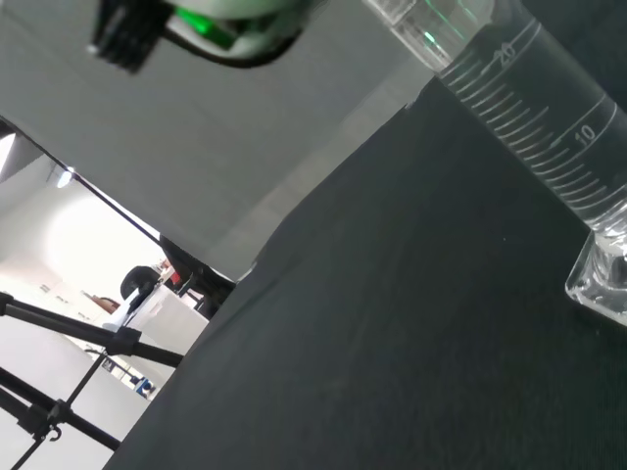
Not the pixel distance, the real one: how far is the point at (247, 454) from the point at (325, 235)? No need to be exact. Roughly 31 cm.
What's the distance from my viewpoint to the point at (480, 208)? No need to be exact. The depth is 31 cm.
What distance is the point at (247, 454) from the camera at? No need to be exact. Looks like 33 cm.
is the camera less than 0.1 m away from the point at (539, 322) No
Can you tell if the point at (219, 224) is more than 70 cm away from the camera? Yes
